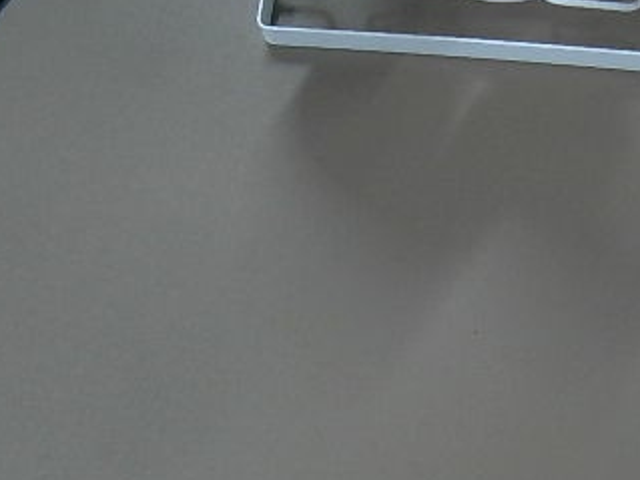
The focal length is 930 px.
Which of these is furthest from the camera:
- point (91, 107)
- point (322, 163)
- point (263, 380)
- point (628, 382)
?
point (91, 107)

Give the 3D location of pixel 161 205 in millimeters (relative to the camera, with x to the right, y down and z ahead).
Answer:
(-71, -15, 433)

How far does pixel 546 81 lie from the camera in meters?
0.416

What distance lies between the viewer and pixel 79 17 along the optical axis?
472 millimetres

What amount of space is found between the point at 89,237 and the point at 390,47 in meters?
0.161

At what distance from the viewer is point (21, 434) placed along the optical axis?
0.412 meters

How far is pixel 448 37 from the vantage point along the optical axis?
16.93 inches

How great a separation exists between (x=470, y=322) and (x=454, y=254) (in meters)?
0.031

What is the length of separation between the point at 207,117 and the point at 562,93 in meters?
0.162

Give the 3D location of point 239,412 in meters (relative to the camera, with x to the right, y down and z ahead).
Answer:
(-0.034, 0.073, 0.396)

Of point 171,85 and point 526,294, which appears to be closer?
point 526,294

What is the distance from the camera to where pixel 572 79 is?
1.357 ft

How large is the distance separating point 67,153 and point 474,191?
189mm

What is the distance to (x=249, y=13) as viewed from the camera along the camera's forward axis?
455 mm

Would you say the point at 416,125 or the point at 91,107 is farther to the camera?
the point at 91,107

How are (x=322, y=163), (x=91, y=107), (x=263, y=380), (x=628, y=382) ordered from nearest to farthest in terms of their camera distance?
1. (x=628, y=382)
2. (x=263, y=380)
3. (x=322, y=163)
4. (x=91, y=107)

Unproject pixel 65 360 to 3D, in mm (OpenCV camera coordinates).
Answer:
(-110, 53, 419)

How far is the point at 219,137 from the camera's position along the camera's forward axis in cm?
43.8

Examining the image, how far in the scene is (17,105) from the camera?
46.3 centimetres

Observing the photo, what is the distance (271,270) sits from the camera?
0.413 meters

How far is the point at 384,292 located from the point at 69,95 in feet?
0.590

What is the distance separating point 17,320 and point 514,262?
0.221 meters

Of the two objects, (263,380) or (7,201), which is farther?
(7,201)
